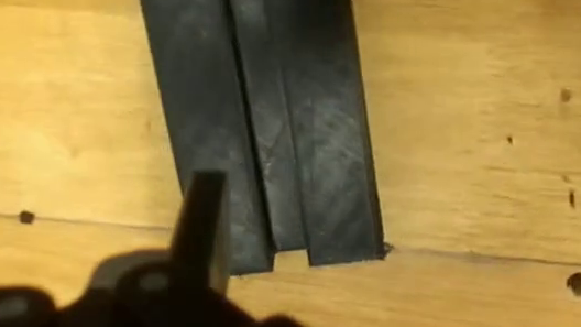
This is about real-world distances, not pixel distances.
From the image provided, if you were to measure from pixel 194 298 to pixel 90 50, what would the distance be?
0.576 ft

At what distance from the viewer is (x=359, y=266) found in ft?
0.967

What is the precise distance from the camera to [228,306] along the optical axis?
4.33 inches

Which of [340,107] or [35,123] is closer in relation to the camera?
[340,107]

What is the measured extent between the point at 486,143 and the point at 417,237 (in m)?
0.042

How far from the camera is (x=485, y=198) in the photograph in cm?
28.1

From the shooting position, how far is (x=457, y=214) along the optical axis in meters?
0.284

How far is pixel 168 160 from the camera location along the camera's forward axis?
0.931 ft

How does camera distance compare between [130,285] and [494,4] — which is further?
[494,4]

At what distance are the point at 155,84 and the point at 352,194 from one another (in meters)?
0.076

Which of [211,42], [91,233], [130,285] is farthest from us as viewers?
[91,233]

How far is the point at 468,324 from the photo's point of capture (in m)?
0.301

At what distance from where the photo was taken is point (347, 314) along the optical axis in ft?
0.994

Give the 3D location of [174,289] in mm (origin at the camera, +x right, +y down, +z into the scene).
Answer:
(-16, 17, 115)

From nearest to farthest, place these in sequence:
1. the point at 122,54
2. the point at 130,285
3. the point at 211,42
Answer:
the point at 130,285
the point at 211,42
the point at 122,54

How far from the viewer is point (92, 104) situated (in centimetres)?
27.8

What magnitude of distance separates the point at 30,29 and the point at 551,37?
0.172m

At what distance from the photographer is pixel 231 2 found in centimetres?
24.7

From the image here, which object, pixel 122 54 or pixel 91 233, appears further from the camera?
pixel 91 233

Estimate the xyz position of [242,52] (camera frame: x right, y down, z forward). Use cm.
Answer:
(-1.5, -3.5, 25.3)

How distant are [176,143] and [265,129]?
29mm

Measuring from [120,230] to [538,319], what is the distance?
15.5cm

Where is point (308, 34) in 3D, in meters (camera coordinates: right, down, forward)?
(0.006, -0.040, 0.250)
